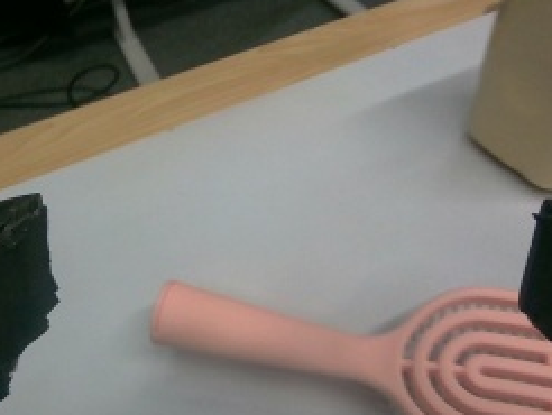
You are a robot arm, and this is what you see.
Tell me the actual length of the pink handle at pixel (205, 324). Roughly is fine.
4 inches.

